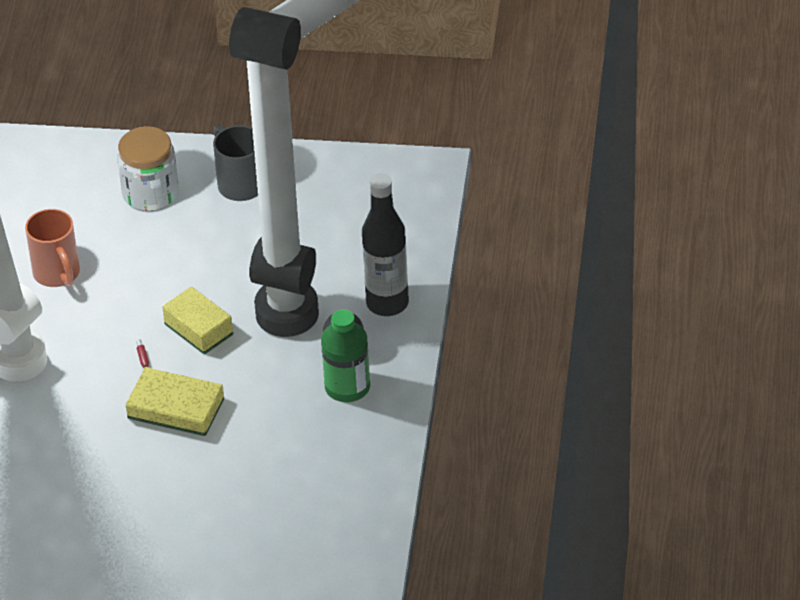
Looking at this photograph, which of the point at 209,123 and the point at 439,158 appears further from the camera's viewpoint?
the point at 209,123

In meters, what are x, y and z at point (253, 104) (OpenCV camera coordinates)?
(-0.190, -0.254, 4.401)

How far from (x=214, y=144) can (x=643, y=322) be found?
1268 millimetres

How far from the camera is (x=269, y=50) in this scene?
4307mm

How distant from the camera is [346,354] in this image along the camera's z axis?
451.5cm

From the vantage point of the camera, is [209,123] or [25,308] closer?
[25,308]

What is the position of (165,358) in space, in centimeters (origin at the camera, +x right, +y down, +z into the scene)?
(-32.2, 8.0, 465.1)

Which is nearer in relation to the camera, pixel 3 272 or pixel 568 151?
pixel 3 272

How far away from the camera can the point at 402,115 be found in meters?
6.25

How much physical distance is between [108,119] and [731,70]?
3.803 feet

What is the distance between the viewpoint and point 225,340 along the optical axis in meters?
4.67

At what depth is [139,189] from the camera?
4.82 metres

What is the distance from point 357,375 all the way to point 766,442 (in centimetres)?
130.0

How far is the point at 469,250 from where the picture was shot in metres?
6.00

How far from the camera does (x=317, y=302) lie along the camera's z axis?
4672 mm

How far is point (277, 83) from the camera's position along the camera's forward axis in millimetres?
4365

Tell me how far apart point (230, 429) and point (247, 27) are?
0.57 meters
